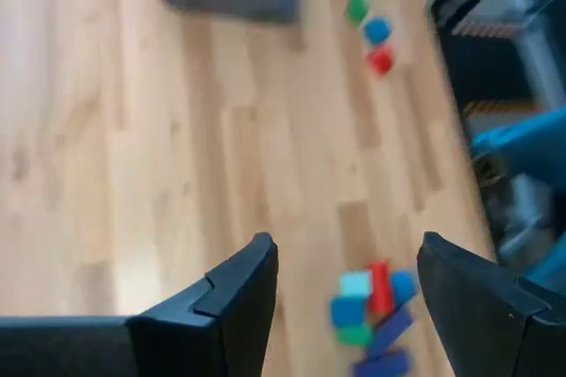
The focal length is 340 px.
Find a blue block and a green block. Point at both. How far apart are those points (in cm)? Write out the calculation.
Blue block: pixel (392, 328), depth ≈ 41.7 cm
Green block: pixel (355, 336), depth ≈ 38.5 cm
Difference across the image ≈ 4.9 cm
Depth difference = 41.7 - 38.5 = 3.2 cm
Distance = √(difference across the image² + depth difference²) = √(4.9² + 3.2²) = 5.9 cm
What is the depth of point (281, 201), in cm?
42.5
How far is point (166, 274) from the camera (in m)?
0.37
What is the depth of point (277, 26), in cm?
47.8
